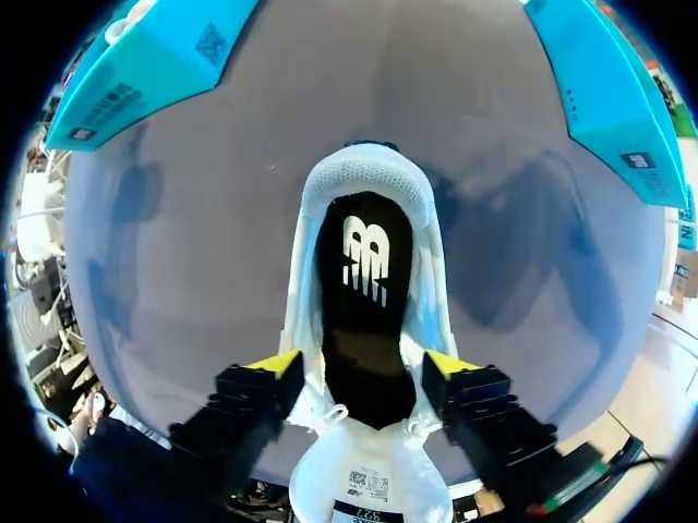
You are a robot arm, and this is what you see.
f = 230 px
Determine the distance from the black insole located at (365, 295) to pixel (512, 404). Straight-line distance, the black insole located at (365, 295) to pixel (512, 404): 108 mm.
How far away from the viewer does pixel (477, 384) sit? Pixel (477, 384) lies at roughly 72 mm from the camera.
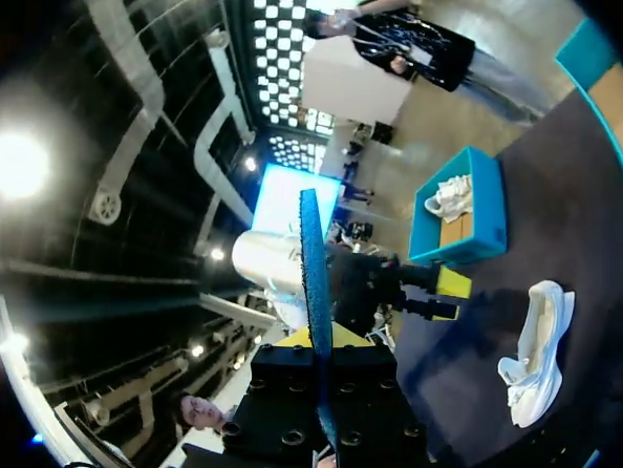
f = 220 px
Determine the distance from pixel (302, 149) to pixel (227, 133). Straight-line distance, pixel (302, 149) to pixel (227, 133): 2752 mm.
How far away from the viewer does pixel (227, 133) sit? Pixel (227, 133) lies at roughly 6064 mm from the camera.
